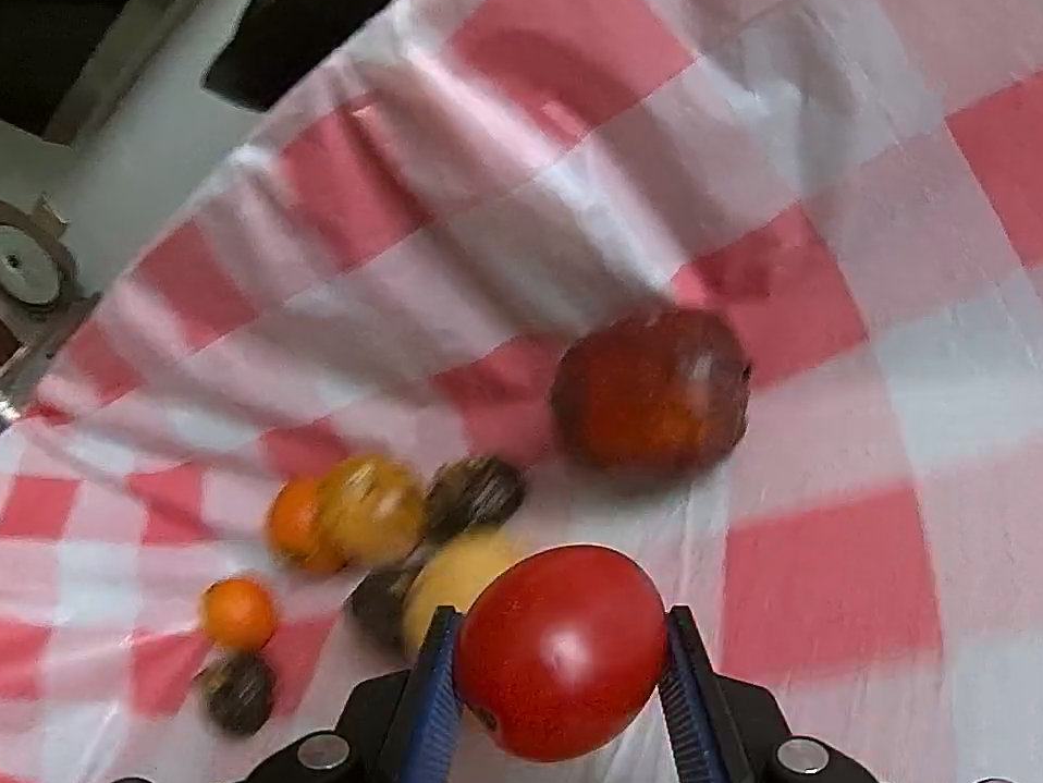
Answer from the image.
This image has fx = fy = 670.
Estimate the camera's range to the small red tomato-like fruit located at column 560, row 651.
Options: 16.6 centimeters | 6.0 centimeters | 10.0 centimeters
10.0 centimeters
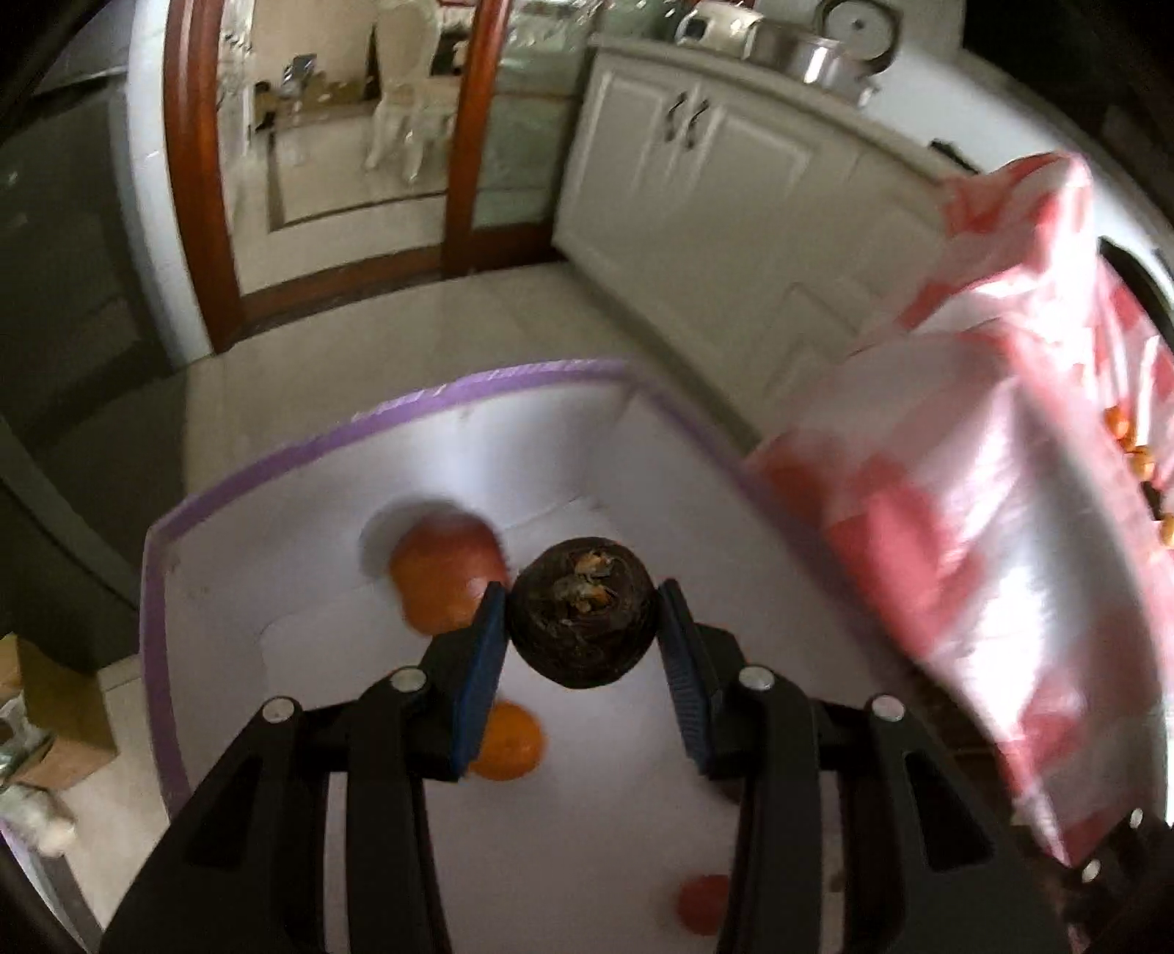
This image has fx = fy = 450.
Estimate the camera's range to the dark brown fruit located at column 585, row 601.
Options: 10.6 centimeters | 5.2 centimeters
10.6 centimeters
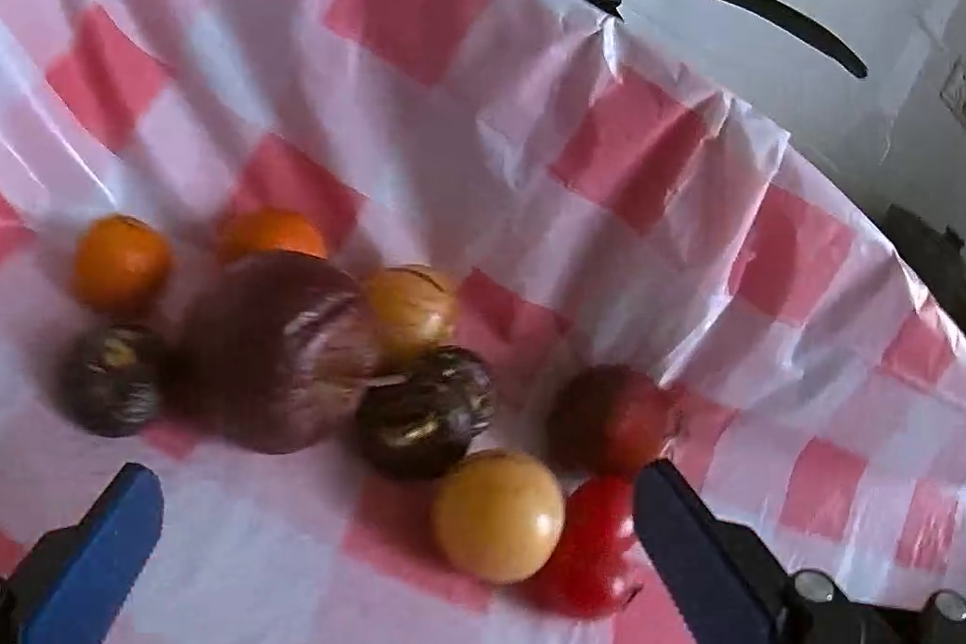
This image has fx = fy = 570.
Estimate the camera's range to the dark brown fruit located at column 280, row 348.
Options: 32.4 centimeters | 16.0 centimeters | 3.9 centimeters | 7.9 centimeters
16.0 centimeters
